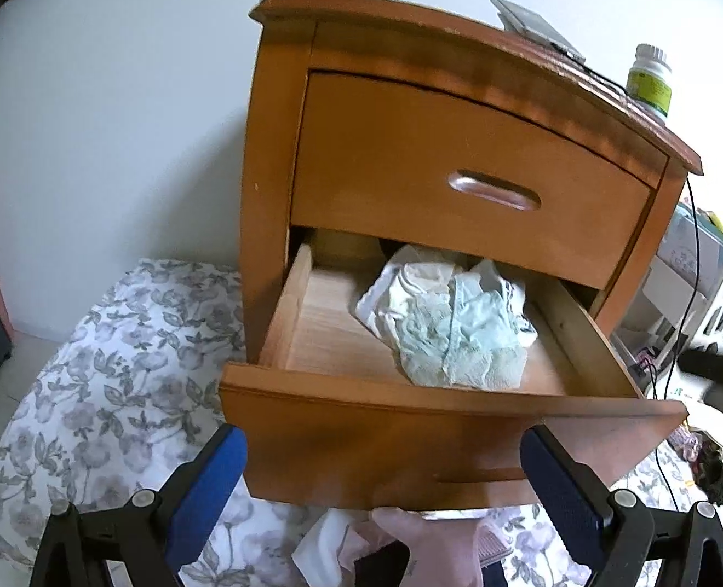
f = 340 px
**Question:** Of the surface at [325, 373] and the surface at [364, 246], which has the smaller depth?
**Answer:** surface at [325, 373]

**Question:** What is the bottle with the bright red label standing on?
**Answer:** The bottle's label is green and yellow rather than red, and it stands on top of the wooden cabinet.

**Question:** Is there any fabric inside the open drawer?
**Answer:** Yes, there is a small pile of pale fabric inside it.

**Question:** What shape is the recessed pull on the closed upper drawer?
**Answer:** It is a long oval with rounded ends.

